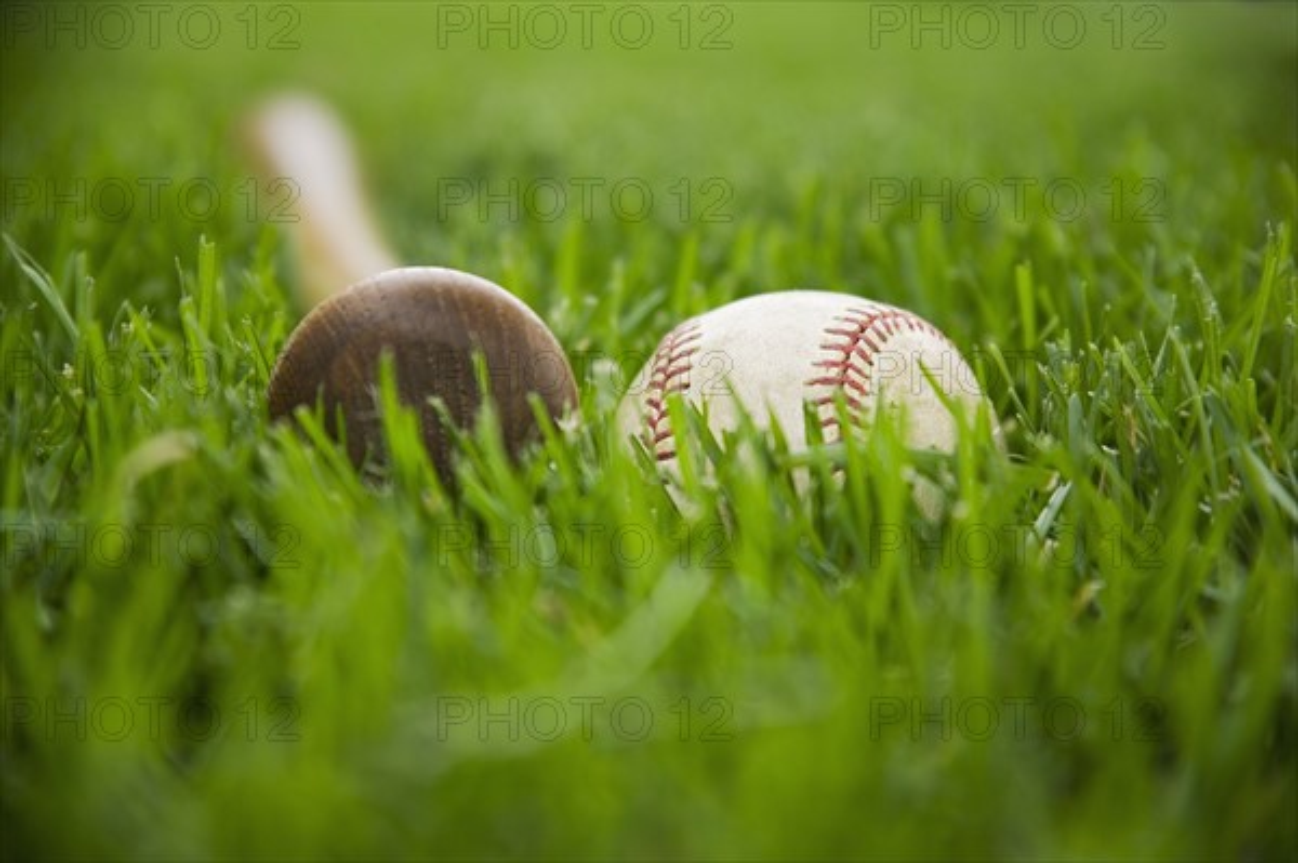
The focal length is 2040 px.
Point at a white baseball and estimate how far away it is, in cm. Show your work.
Pixel: (803, 368)
Edge pixels: (634, 381), (968, 364)
Apparent size = sqrt((968 - 634)**2 + (381 - 364)**2) = 334 px
True size ~ 6.7 cm
Depth = focal length * true size / apparent size = 2040 * 6.7 / 334 = 40.9 cm
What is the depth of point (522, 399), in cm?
39.6
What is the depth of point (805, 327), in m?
0.412
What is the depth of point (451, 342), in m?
0.390
